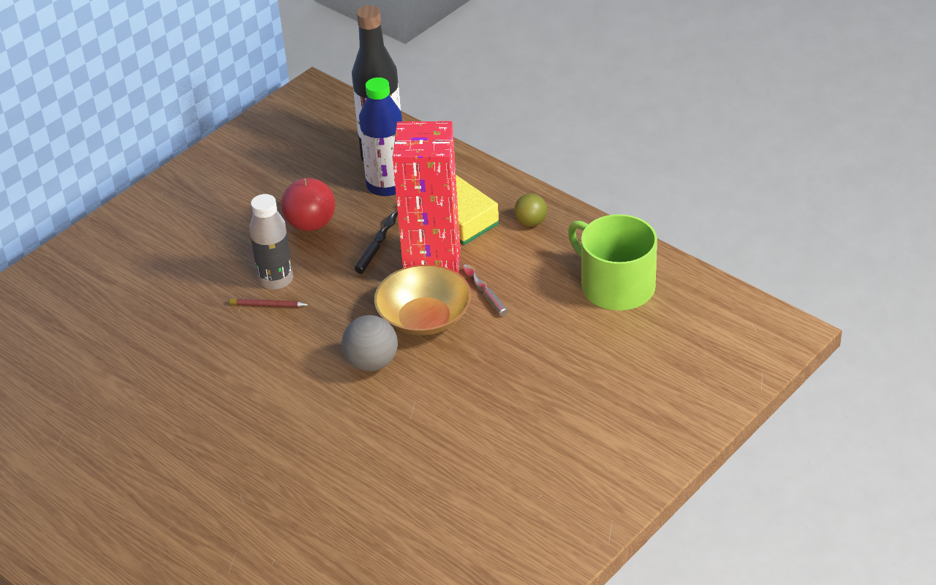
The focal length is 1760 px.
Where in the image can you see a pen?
[265, 303]

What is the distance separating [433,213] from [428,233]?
0.034 m

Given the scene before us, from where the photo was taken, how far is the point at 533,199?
2.261m

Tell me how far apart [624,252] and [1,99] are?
0.814 m

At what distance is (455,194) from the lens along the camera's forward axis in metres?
2.183

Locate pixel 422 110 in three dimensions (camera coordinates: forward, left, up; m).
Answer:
(4.018, 0.104, 0.414)

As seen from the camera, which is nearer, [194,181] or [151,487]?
[151,487]

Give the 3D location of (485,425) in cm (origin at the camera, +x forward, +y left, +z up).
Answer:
(203.2, -2.0, -15.3)

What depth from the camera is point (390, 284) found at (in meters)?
2.177

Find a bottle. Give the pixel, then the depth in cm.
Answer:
(379, 137), 227.9 cm

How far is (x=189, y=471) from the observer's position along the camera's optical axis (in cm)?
200.0

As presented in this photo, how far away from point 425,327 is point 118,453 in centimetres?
39.7

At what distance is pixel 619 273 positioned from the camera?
6.963 ft

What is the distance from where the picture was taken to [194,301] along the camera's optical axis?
2.210 metres

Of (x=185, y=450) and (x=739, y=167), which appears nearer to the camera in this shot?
(x=185, y=450)

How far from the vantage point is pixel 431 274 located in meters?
2.190

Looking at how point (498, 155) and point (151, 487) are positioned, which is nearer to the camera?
point (151, 487)

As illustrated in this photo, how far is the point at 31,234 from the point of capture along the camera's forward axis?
238.0 cm

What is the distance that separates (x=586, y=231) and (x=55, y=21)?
730 millimetres
